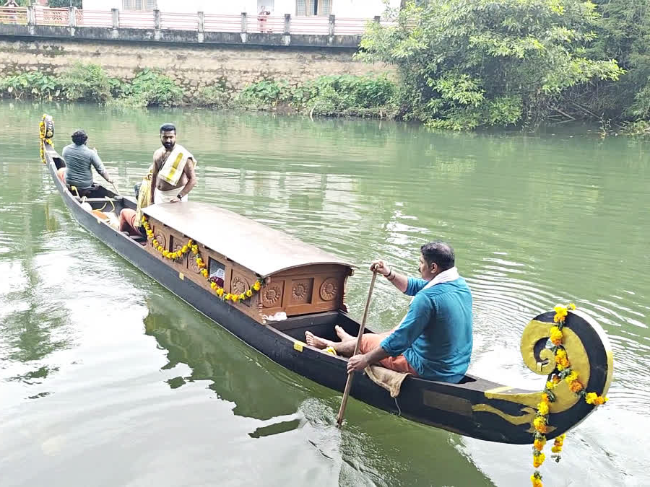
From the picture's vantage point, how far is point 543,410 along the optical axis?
3.93 metres

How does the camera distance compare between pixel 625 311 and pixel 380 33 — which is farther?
pixel 380 33

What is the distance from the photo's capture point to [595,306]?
7481 mm

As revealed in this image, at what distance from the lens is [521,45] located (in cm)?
2200

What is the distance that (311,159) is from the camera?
649 inches

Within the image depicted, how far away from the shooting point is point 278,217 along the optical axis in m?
10.6

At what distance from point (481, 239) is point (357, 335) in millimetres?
4716

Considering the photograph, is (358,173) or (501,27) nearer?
(358,173)

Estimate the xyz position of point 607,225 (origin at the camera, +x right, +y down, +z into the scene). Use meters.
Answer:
(4.75, -0.30, 11.13)

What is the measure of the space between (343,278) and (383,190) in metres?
7.54

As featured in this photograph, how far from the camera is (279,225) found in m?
10.1

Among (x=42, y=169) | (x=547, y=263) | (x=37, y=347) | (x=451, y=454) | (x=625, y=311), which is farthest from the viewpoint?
(x=42, y=169)

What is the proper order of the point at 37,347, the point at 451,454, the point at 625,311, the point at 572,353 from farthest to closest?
the point at 625,311
the point at 37,347
the point at 451,454
the point at 572,353

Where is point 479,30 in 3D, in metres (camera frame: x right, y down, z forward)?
(5.36, -7.40, 22.71)

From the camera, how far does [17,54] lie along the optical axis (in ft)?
93.5

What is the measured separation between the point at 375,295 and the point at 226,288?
82.4 inches

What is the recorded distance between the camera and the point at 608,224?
1118cm

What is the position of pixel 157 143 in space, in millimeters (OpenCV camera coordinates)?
(-4732, -2809, 17967)

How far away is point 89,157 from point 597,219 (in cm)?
865

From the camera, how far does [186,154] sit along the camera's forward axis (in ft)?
26.1

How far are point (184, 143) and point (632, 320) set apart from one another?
14039 mm

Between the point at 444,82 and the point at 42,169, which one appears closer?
the point at 42,169

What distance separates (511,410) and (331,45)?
2589 cm
